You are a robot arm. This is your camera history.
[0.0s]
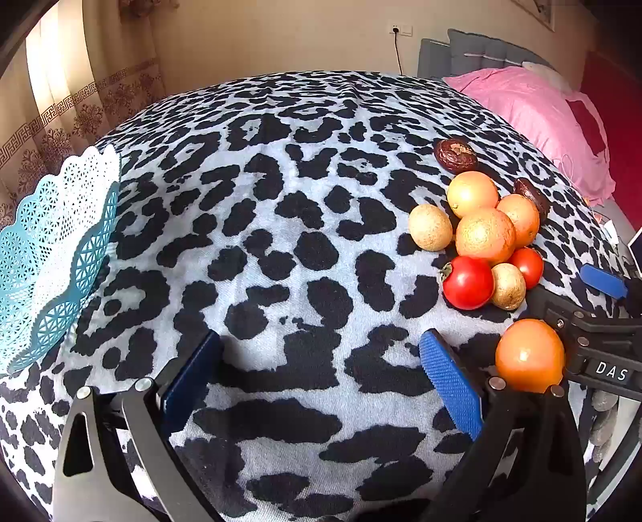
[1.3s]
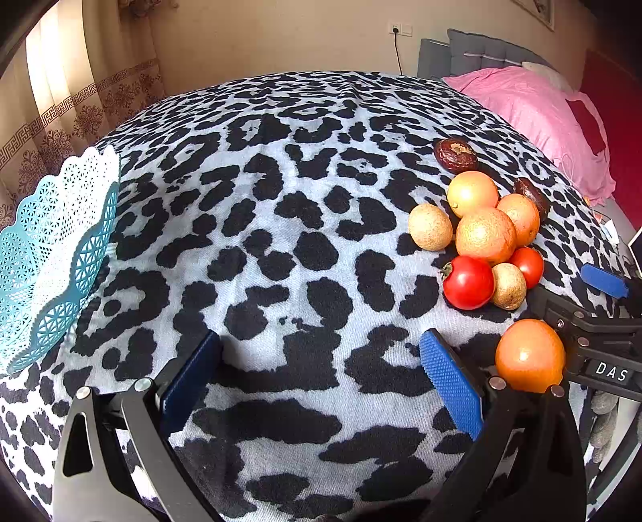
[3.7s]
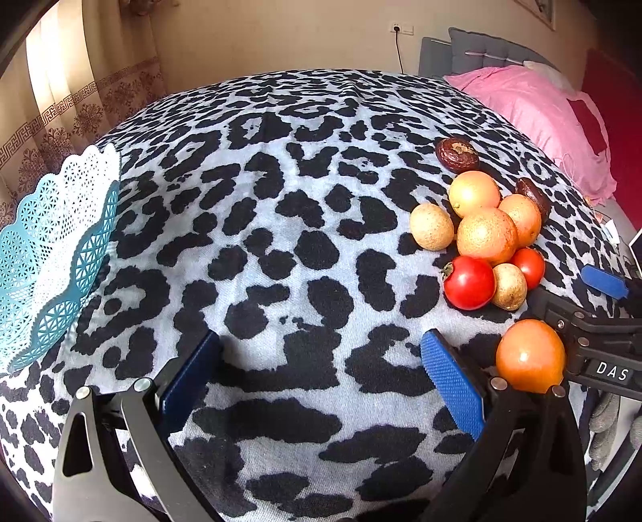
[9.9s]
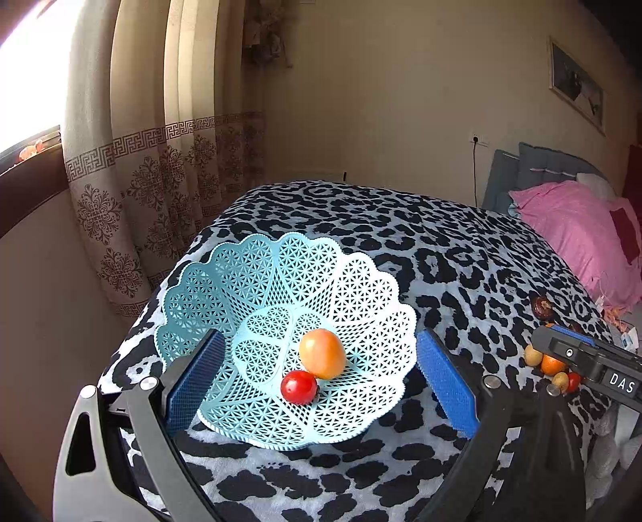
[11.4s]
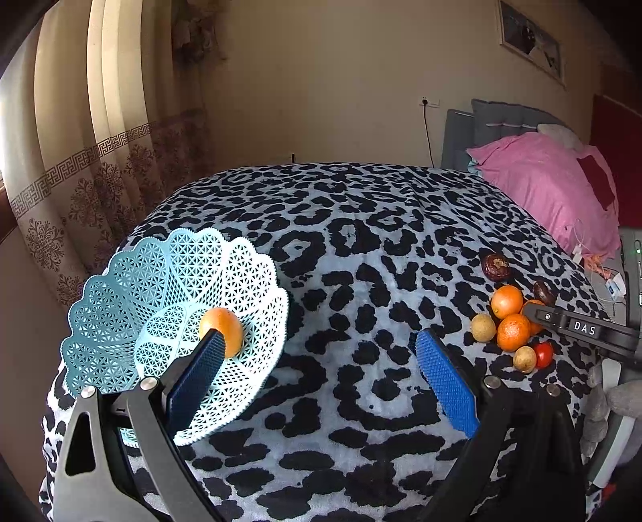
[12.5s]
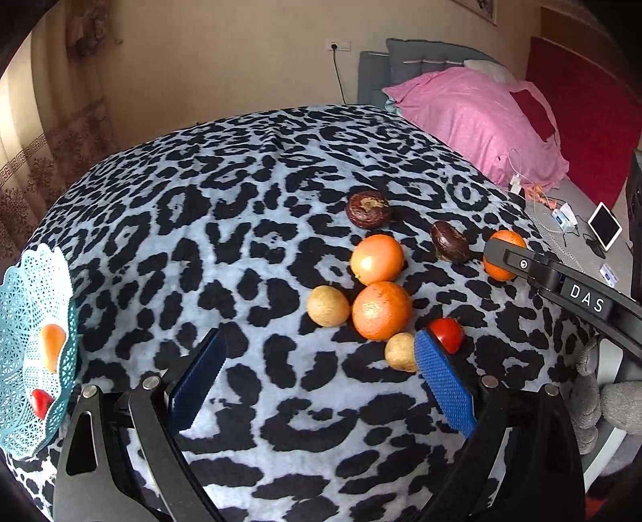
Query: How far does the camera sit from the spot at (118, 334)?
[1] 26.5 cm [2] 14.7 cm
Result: 2
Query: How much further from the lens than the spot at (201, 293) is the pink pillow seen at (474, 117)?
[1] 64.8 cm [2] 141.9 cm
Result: 1
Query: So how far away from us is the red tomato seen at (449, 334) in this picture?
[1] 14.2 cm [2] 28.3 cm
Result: 1
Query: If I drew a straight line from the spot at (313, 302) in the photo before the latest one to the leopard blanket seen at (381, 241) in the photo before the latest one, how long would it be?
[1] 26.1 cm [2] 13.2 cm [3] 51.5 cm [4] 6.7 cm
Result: 2
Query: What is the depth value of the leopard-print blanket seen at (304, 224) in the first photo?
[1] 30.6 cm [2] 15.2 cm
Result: 2
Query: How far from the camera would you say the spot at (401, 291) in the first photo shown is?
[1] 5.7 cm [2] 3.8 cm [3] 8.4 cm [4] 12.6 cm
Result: 4
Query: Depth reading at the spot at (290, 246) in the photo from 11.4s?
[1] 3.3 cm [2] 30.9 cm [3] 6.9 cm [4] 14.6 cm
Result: 2
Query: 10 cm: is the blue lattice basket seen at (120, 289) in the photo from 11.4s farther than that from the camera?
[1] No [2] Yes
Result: 2
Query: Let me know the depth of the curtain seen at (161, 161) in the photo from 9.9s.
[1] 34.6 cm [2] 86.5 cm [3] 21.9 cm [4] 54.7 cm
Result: 4
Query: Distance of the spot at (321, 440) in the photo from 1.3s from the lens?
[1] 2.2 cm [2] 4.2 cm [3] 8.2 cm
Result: 3
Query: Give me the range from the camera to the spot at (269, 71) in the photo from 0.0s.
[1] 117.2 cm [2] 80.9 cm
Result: 1
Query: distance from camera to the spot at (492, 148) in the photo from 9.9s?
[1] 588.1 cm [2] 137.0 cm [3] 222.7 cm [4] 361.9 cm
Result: 2
